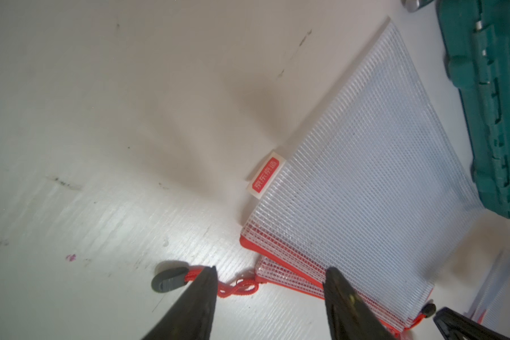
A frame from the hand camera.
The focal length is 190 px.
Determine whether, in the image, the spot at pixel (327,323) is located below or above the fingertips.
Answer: below
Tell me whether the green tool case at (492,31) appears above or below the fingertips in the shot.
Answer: above
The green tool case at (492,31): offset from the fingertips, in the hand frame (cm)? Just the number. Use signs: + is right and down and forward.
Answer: (14.2, -10.7, 8.4)
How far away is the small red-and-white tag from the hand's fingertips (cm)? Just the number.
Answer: 5.9
